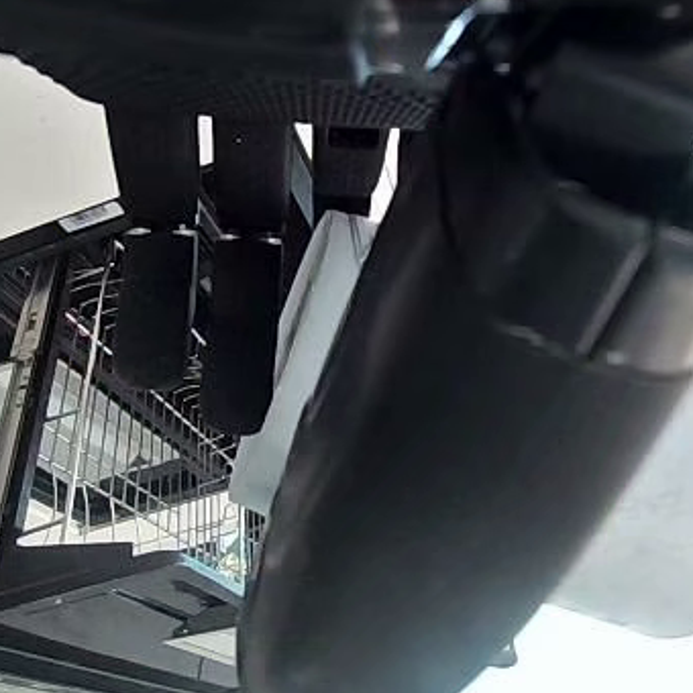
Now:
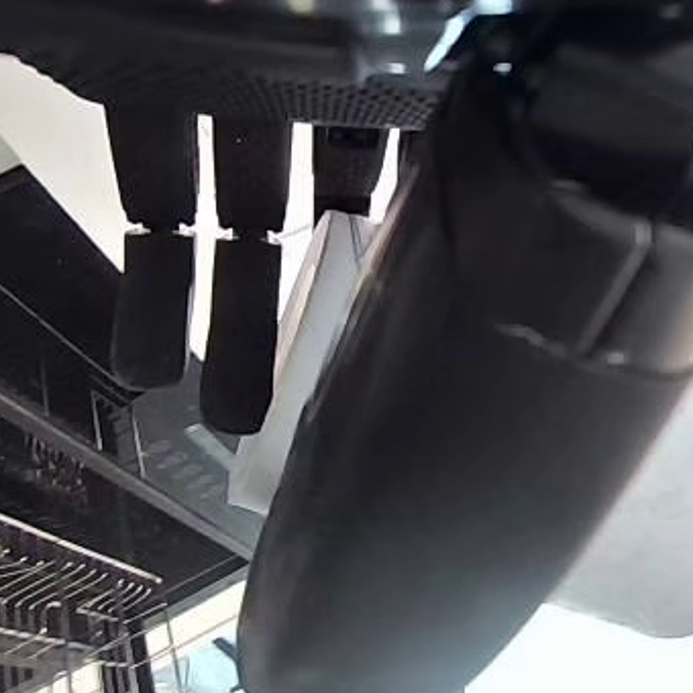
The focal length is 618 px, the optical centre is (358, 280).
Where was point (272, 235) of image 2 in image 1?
on the gripper
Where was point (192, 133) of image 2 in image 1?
on the gripper
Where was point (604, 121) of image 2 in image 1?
on the gripper
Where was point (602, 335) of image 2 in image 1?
on the gripper
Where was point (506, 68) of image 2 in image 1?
on the gripper
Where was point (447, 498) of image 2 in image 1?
on the gripper
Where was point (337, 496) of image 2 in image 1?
on the gripper
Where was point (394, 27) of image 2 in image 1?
on the gripper
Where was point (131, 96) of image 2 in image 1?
on the gripper
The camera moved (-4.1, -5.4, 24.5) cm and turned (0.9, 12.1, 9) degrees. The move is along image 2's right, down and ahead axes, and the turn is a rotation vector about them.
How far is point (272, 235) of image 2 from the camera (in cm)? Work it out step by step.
In image 1: it moves with the camera, so can't triangulate
Estimated depth ≈ 14.9 cm
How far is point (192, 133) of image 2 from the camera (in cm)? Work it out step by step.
In image 1: it moves with the camera, so can't triangulate
Estimated depth ≈ 13.1 cm
